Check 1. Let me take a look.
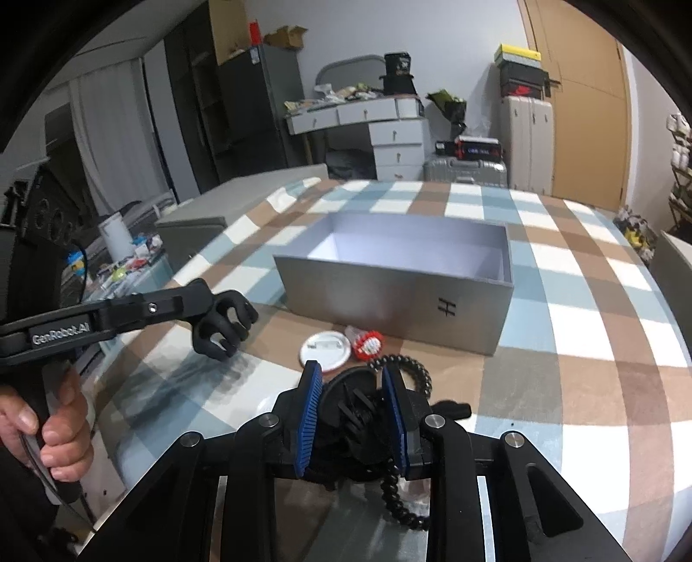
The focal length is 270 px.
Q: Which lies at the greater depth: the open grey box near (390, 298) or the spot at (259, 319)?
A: The spot at (259, 319).
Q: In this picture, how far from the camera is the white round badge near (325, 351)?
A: 8.1 inches.
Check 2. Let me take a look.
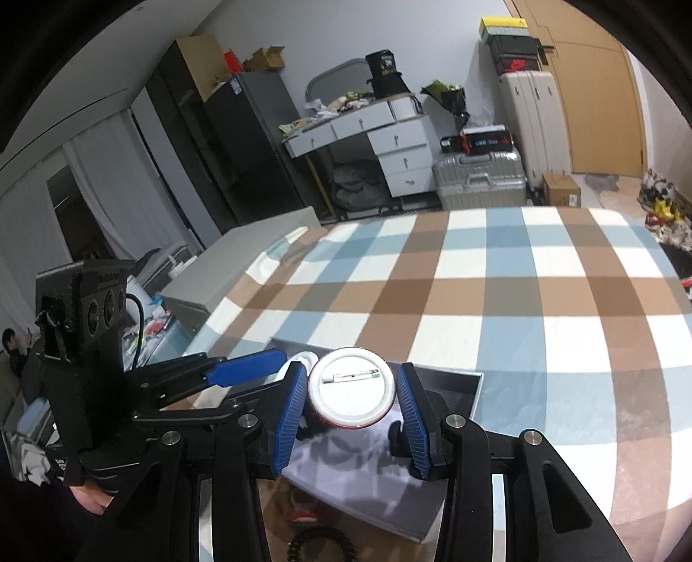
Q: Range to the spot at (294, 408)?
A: 3.6 inches.
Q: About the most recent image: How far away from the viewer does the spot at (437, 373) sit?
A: 5.9 inches.
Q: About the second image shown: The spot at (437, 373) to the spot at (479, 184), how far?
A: 50.3 inches.
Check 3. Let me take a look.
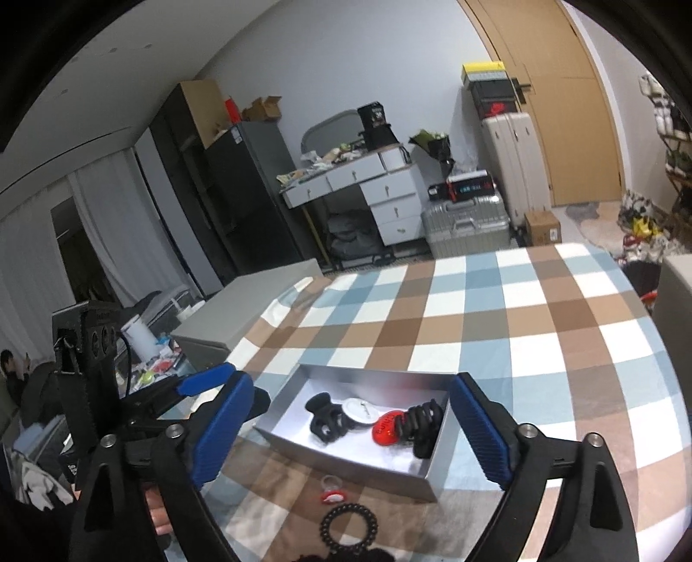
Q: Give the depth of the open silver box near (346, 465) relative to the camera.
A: 7.0 inches.
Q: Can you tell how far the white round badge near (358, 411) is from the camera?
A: 10.5 inches.
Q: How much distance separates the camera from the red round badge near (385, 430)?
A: 9.7 inches.
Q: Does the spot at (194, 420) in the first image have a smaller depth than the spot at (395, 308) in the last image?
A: Yes.
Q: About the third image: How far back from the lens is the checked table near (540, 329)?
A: 10.8 inches.
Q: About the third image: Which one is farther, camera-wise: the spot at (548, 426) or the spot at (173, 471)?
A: The spot at (548, 426).
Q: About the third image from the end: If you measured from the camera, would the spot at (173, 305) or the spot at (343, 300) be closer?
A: The spot at (173, 305).
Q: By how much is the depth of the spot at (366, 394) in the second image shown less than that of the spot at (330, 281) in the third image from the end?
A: 3.4 inches.
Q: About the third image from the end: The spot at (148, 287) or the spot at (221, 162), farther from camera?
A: The spot at (221, 162).
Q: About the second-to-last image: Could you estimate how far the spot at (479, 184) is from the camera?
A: 43.8 inches.
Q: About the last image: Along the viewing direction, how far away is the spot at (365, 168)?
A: 60.4 inches.
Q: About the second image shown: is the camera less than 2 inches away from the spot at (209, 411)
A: No.
